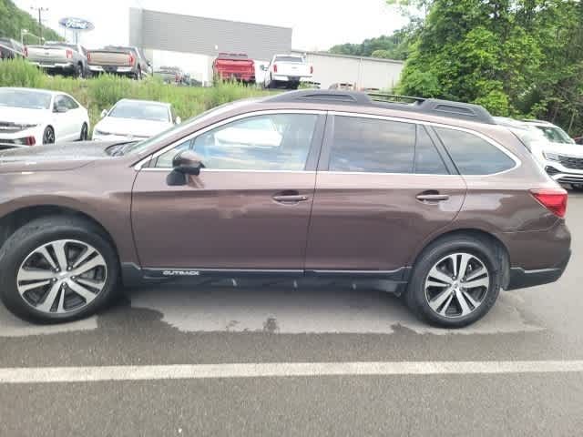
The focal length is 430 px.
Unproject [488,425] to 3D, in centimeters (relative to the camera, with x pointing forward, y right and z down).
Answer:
(243, 111, 116)

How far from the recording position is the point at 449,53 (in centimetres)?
1773

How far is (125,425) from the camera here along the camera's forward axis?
2246 mm

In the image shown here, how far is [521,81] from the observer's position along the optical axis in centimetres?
1756

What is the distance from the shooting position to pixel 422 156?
3396mm

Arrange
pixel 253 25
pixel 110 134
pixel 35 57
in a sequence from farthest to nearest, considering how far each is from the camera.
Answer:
pixel 253 25, pixel 35 57, pixel 110 134

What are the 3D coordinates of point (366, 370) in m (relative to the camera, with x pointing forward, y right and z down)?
(2.88, 0.50, 1.01)

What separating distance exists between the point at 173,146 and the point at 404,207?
1.78m

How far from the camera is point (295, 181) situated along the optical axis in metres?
3.16

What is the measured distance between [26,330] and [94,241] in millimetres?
790

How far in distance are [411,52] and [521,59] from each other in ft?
15.3

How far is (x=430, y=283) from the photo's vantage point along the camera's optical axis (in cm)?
344

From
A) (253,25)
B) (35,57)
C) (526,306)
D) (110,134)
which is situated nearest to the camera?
(526,306)

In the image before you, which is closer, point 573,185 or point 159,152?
point 159,152

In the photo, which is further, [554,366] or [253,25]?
[253,25]

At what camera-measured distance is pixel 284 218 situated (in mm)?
3170

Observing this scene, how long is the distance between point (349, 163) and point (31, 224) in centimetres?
233

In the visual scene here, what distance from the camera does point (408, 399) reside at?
8.57 ft

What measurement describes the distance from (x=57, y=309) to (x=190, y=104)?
13.3 m

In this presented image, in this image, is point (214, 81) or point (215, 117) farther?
point (214, 81)

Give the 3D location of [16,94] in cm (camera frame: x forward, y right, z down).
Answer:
(919, -583, -264)

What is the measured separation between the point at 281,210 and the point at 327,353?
1.07 m

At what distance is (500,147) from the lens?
11.6ft
